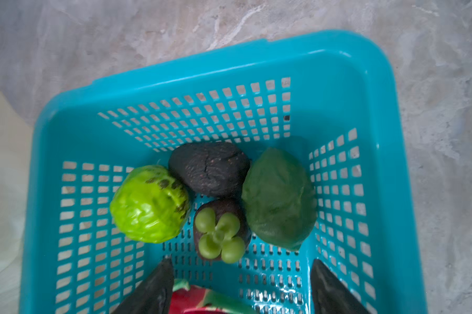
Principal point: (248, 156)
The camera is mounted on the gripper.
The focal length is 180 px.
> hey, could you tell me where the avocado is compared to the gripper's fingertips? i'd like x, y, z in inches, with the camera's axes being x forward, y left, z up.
(3.1, 1.4, 1.7)
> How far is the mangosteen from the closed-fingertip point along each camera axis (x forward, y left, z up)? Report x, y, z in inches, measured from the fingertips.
(2.3, 0.9, -0.2)
